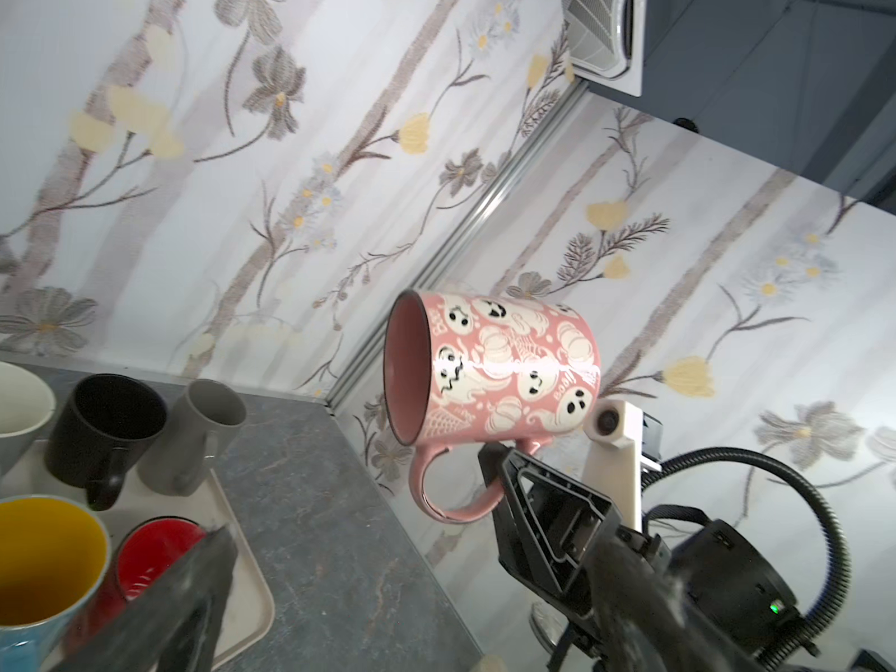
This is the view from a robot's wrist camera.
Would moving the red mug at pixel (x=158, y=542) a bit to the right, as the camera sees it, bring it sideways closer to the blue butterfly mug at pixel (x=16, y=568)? No
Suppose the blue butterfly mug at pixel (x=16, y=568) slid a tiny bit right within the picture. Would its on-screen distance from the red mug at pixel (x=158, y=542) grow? No
